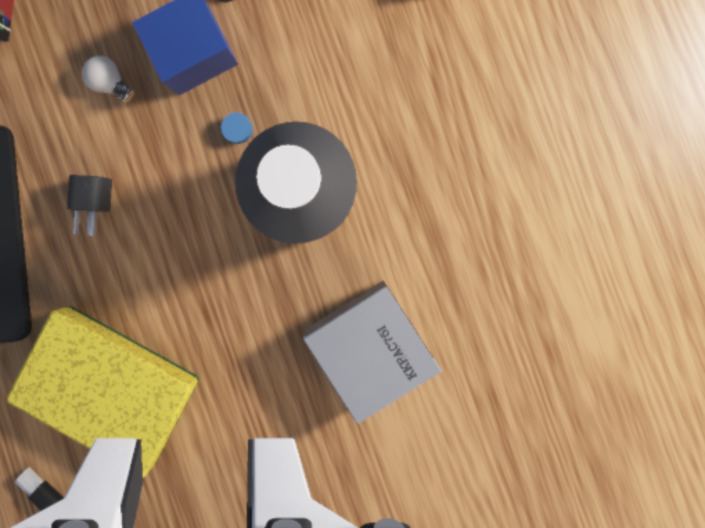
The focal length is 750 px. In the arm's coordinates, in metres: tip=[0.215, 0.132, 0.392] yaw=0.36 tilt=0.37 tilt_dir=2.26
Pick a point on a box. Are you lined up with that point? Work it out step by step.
Box: pixel (370, 352)
Spot straight below the gripper: (306, 283)
Gap right in the picture ≈ 0.044 m
Gap up in the picture ≈ -0.040 m
Picture right, in the arm's axes = (cos(yaw), sin(yaw)) = (cos(0.36), sin(0.36)) = (0.936, 0.352)
Picture up, in the arm's axes = (-sin(yaw), cos(yaw)) = (-0.352, 0.936)
Move = gap right × picture right + gap up × picture up = 0.044 × (0.936, 0.352) + (-0.040) × (-0.352, 0.936) = (0.055, -0.022) m
Target = tip + move = (0.215, 0.132) + (0.055, -0.022) = (0.270, 0.110) m
Length of the move = √(0.055² + (-0.022)²) = 0.059 m
Lined up (within 0.02 m)? 0.059 ≥ 0.02, so no
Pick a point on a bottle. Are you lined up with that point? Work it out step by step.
Bottle: pixel (295, 182)
Spot straight below the gripper: (306, 283)
Gap right in the picture ≈ 0.003 m
Gap up in the picture ≈ 0.063 m
Picture right, in the arm's axes = (cos(yaw), sin(yaw)) = (cos(0.36), sin(0.36)) = (0.936, 0.352)
Picture up, in the arm's axes = (-sin(yaw), cos(yaw)) = (-0.352, 0.936)
Move = gap right × picture right + gap up × picture up = 0.003 × (0.936, 0.352) + 0.063 × (-0.352, 0.936) = (-0.019, 0.060) m
Target = tip + move = (0.215, 0.132) + (-0.019, 0.060) = (0.196, 0.192) m
Length of the move = √((-0.019)² + 0.060²) = 0.063 m
Lined up (within 0.02 m)? 0.063 ≥ 0.02, so no
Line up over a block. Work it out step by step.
Block: pixel (184, 42)
Spot straight below the gripper: (306, 283)
Gap right in the picture ≈ -0.079 m
Gap up in the picture ≈ 0.160 m
Picture right, in the arm's axes = (cos(yaw), sin(yaw)) = (cos(0.36), sin(0.36)) = (0.936, 0.352)
Picture up, in the arm's axes = (-sin(yaw), cos(yaw)) = (-0.352, 0.936)
Move = gap right × picture right + gap up × picture up = -0.079 × (0.936, 0.352) + 0.160 × (-0.352, 0.936) = (-0.130, 0.122) m
Target = tip + move = (0.215, 0.132) + (-0.130, 0.122) = (0.085, 0.254) m
Length of the move = √((-0.130)² + 0.122²) = 0.178 m
Lined up before the move (within 0.02 m)? 0.178 ≥ 0.02, so no
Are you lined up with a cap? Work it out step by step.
Cap: pixel (237, 128)
Spot straight below the gripper: (306, 283)
Gap right in the picture ≈ -0.049 m
Gap up in the picture ≈ 0.108 m
Picture right, in the arm's axes = (cos(yaw), sin(yaw)) = (cos(0.36), sin(0.36)) = (0.936, 0.352)
Picture up, in the arm's axes = (-sin(yaw), cos(yaw)) = (-0.352, 0.936)
Move = gap right × picture right + gap up × picture up = -0.049 × (0.936, 0.352) + 0.108 × (-0.352, 0.936) = (-0.084, 0.084) m
Target = tip + move = (0.215, 0.132) + (-0.084, 0.084) = (0.131, 0.216) m
Length of the move = √((-0.084)² + 0.084²) = 0.119 m
Lined up (within 0.02 m)? 0.119 ≥ 0.02, so no
